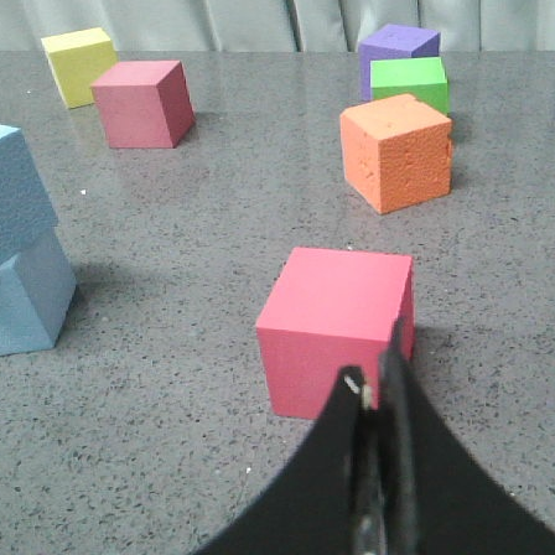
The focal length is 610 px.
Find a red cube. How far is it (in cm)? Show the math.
Location: (143, 103)
Edge pixels: (97, 104), (190, 104)
Span in pixels = 190 − 97 = 93 px
Physical span ≈ 8.1 cm
Depth = focal length × physical span ÷ span in pixels = 610 × 8.1 ÷ 93 = 53.1 cm
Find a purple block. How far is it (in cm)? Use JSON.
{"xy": [397, 41], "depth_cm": 58.2}
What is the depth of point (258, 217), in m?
0.452
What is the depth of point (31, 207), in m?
0.329
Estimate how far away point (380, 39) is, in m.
0.587
